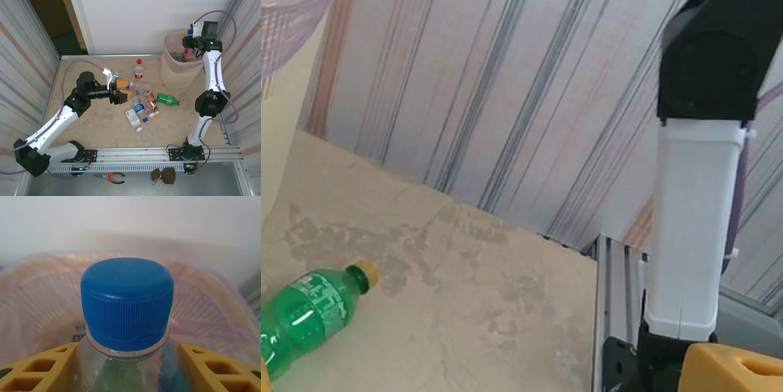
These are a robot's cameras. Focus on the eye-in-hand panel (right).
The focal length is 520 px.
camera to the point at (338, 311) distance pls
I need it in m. 0.446 metres
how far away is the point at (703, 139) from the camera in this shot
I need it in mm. 374 millimetres
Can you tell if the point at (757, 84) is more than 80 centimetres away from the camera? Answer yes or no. No
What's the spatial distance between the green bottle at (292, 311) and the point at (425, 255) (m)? 0.220 metres
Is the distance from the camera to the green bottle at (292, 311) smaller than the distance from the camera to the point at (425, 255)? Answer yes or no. Yes
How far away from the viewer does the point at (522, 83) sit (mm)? 716 millimetres
